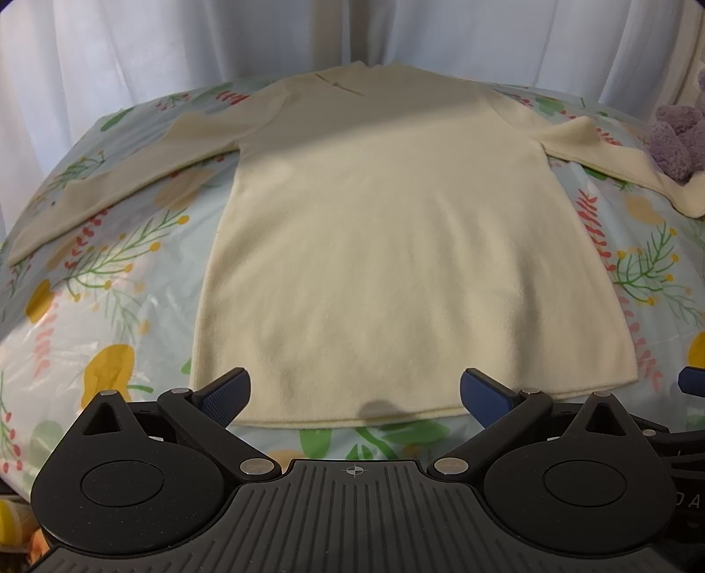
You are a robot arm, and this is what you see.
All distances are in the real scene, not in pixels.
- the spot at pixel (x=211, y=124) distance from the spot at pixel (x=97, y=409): 0.430 m.
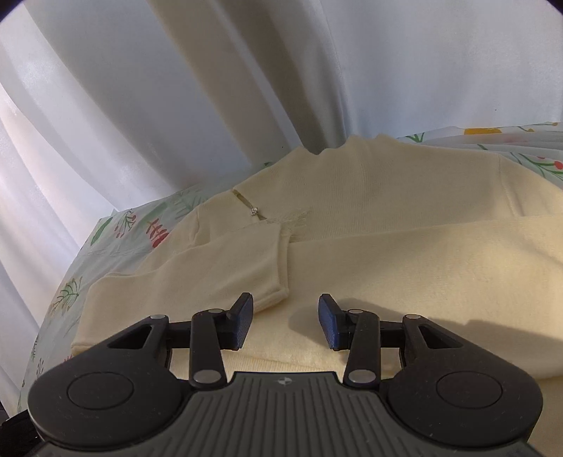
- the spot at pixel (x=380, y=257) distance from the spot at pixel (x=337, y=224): 0.051 m.
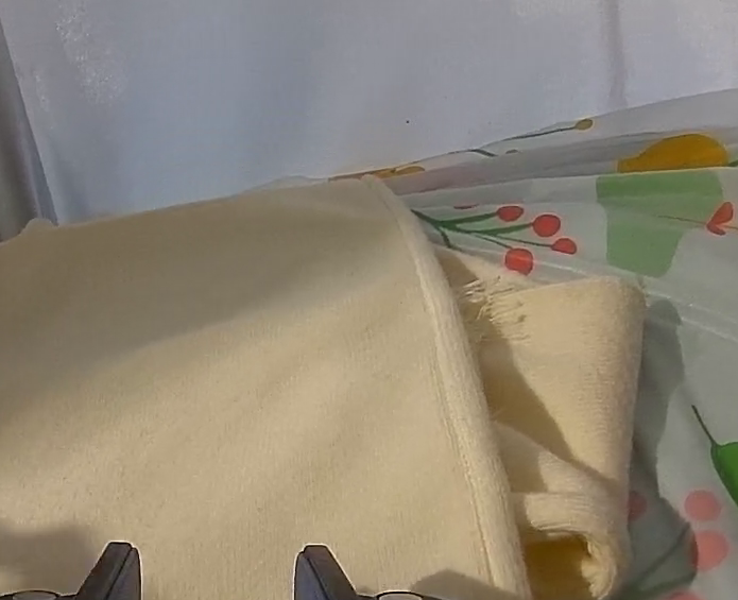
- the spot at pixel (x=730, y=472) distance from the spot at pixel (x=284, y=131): 0.299 m.
